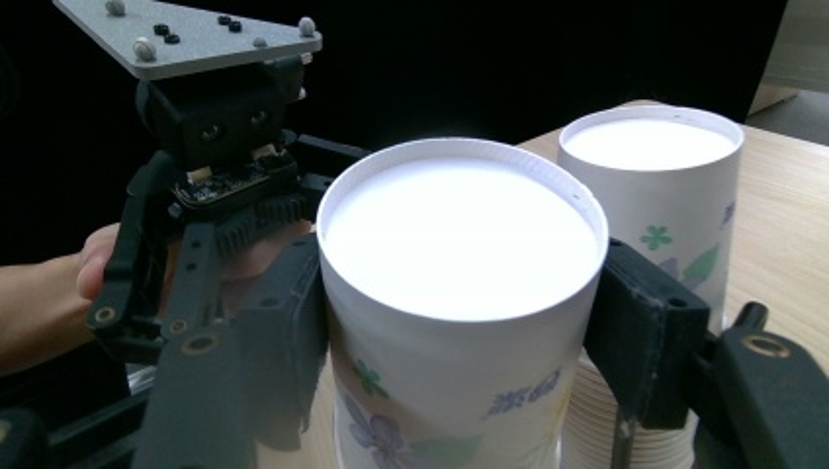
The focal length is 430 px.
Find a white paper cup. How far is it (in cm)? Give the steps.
Position in the image: (462, 229)
Opposite edges: (331, 303), (591, 303)
Span in pixels = 591 - 331 = 260 px
Physical span ~ 4.5 cm
Distance from the camera = focal length * physical span / span in pixels = 430 * 4.5 / 260 = 7.4 cm
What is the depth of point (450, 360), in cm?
6.7
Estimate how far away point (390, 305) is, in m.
0.07
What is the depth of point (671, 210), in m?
0.13
